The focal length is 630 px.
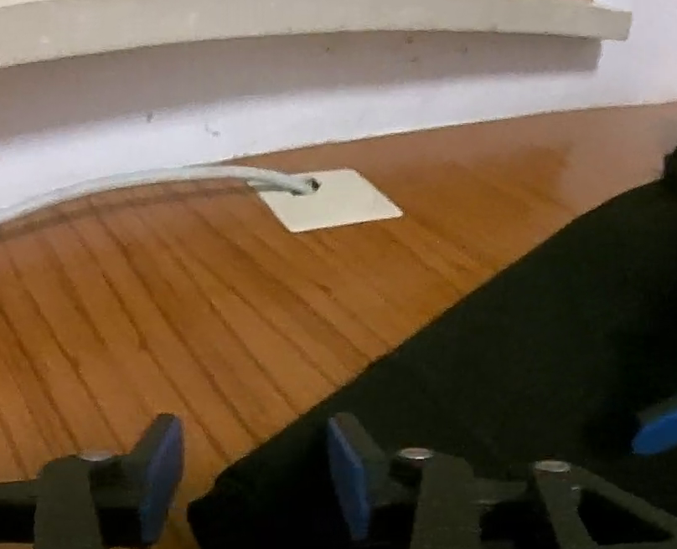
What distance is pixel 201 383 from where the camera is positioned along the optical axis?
21.3 cm

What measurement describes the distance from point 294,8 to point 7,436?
228mm

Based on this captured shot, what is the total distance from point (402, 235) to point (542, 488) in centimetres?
23.8

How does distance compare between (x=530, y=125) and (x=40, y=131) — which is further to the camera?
(x=530, y=125)

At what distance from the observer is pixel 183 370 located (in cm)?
21.6

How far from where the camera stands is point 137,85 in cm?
29.7

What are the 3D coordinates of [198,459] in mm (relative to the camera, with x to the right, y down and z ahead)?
(-42, 57, 185)

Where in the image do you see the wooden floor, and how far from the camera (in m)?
[43,325], 0.220 m

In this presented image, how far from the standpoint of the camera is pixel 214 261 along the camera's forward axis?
0.899 ft

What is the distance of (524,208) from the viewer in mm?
369

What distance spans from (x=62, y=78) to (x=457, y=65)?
0.285 m

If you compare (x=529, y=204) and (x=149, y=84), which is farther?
(x=529, y=204)

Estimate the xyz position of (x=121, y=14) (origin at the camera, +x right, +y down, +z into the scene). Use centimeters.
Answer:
(-8.7, -10.8, 23.3)

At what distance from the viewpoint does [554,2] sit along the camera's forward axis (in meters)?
0.417

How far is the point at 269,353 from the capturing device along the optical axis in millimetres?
231

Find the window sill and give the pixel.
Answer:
(160, 15)

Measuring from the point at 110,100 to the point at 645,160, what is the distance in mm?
439

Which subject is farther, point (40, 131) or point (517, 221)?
point (517, 221)

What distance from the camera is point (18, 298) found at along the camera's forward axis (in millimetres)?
229
